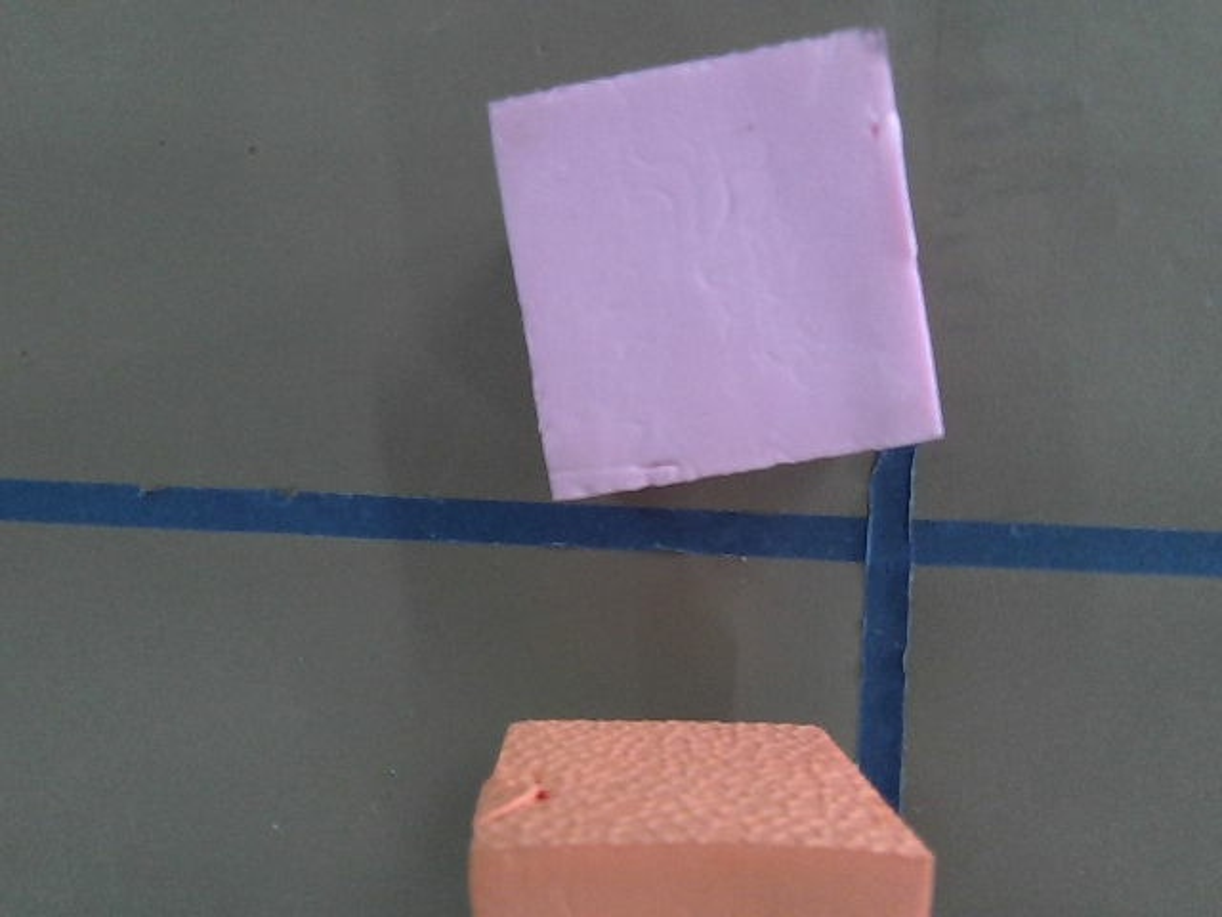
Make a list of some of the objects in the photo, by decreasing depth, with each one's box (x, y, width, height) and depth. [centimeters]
- blue tape: [0, 480, 865, 82]; 19.9 cm
- blue tape: [913, 522, 309, 55]; 18.9 cm
- blue tape: [859, 447, 56, 361]; 18.9 cm
- pink foam block: [491, 31, 450, 468]; 13.1 cm
- orange foam block: [470, 720, 464, 197]; 11.3 cm

